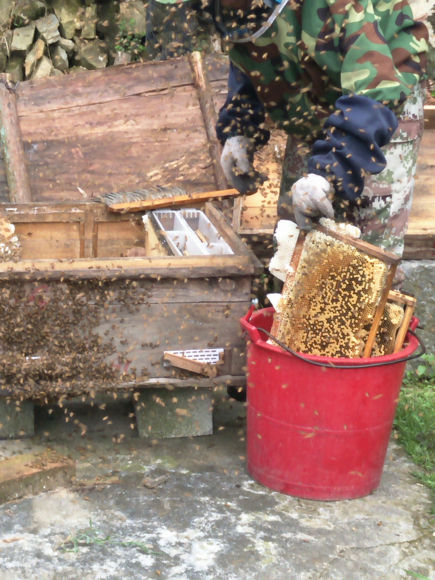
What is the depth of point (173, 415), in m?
2.93
